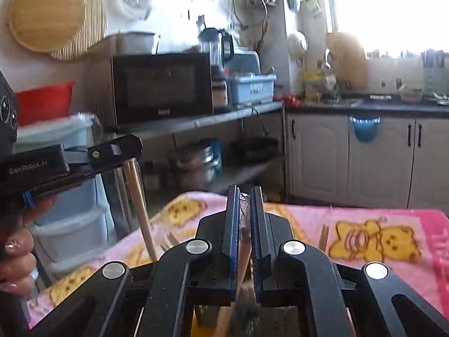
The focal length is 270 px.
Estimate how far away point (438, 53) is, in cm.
151.4
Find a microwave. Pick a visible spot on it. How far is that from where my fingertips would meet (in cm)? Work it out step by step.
Where the fingertips would meet: pixel (246, 202), depth ~ 12.9 cm
Microwave: pixel (131, 88), depth ~ 89.7 cm
Forward = object depth - fingertip depth = 89.7 - 12.9 = 76.8 cm
Right of the fingertips ~ -40.5 cm
Down from the fingertips ~ -17.9 cm
Straight-line distance = sqrt(forward**2 + right**2 + down**2) = sqrt(76.8**2 + (-40.5)**2 + (-17.9)**2) = 88.7 cm
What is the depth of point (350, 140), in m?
1.520
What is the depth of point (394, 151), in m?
1.359
